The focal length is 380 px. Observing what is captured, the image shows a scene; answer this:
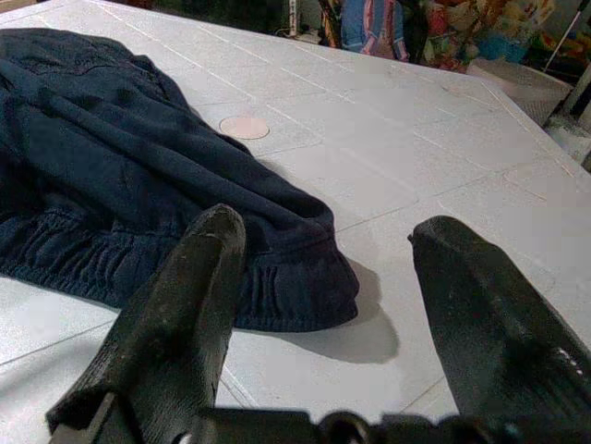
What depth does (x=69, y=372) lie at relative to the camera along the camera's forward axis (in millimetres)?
169

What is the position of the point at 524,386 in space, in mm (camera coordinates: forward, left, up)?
(60, -37, -27)

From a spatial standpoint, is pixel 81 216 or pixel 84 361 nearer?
pixel 84 361

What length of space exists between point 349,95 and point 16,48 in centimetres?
36.6

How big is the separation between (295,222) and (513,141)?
416 millimetres

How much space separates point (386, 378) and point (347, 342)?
1.04 inches

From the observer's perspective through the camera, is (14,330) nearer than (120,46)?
Yes

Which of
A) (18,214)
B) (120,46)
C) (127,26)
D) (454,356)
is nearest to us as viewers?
(454,356)

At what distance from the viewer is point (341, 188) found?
1.065ft

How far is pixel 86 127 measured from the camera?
232 millimetres

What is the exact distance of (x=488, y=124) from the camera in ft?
1.71

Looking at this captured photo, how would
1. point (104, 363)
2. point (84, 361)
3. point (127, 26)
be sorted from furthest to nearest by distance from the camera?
point (127, 26) > point (84, 361) > point (104, 363)

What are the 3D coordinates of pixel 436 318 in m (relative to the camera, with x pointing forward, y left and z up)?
(0.090, -0.034, -0.024)

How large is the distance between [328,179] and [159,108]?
149mm

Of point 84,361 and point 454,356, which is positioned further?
point 84,361

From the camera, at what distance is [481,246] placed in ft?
0.26

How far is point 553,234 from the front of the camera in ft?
1.07

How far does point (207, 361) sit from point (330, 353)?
0.14m

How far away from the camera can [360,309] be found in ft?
0.74

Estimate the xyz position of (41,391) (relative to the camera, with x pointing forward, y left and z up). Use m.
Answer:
(0.162, 0.110, -0.076)

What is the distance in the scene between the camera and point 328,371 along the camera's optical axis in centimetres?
18.9

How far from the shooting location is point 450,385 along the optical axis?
82mm

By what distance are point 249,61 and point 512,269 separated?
549 mm
